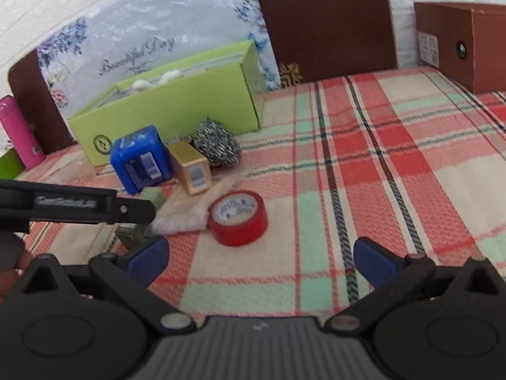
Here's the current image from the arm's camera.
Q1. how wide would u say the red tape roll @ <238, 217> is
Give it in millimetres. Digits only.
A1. 46

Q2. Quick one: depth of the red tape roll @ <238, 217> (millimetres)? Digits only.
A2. 219

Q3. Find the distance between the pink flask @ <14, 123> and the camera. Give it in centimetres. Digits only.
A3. 50.5

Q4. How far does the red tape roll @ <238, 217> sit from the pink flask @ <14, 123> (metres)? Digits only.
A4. 0.660

